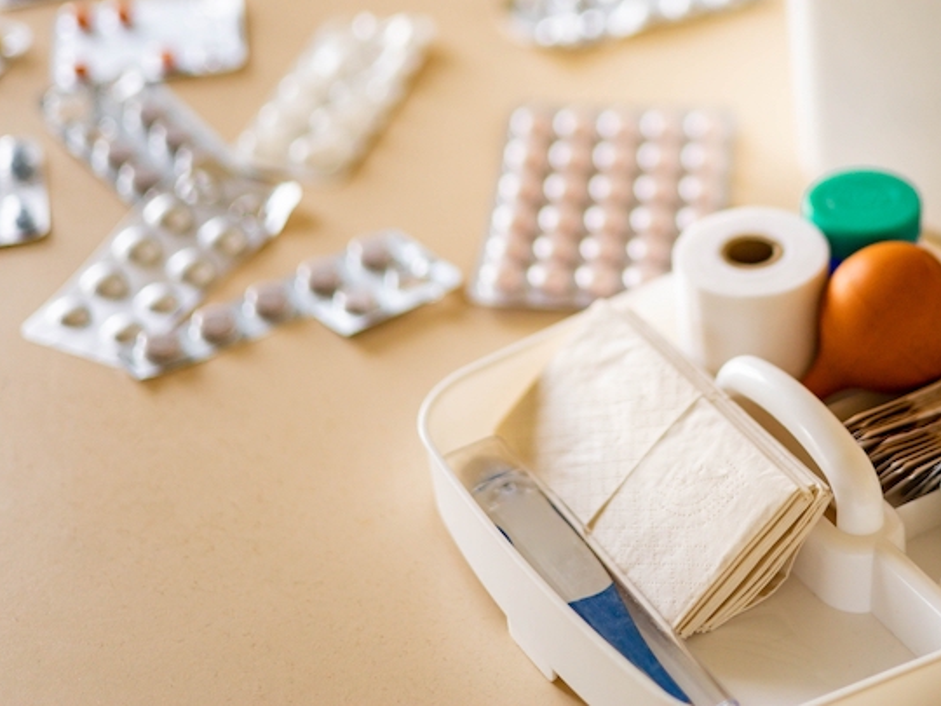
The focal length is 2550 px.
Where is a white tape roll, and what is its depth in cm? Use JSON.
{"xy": [751, 286], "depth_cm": 82.8}
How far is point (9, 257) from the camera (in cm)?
95.1
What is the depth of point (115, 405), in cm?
88.3
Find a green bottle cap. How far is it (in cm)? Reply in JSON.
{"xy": [863, 210], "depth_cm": 86.6}
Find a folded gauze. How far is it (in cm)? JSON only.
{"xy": [666, 471], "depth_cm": 78.5}
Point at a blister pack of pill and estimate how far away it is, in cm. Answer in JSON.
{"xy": [161, 272], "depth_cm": 94.3}
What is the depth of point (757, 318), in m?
0.829
